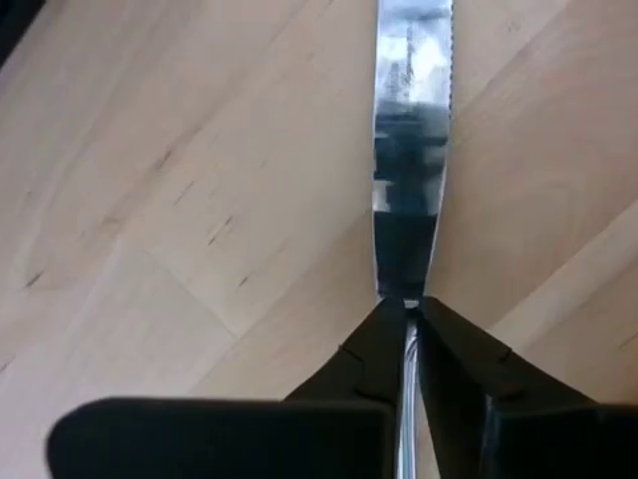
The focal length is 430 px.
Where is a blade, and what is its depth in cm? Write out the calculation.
Position in the image: (414, 20)
Opposite edges: (375, 149), (447, 151)
Span in pixels = sqrt((447 - 375)^2 + (151 - 149)^2) = 72 px
Actual span ≈ 1.7 cm
Depth = focal length * actual span / span in pixels = 430 * 1.7 / 72 = 10.2 cm
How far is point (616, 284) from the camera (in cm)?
10.7
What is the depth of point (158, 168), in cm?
11.6
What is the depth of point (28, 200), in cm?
12.1
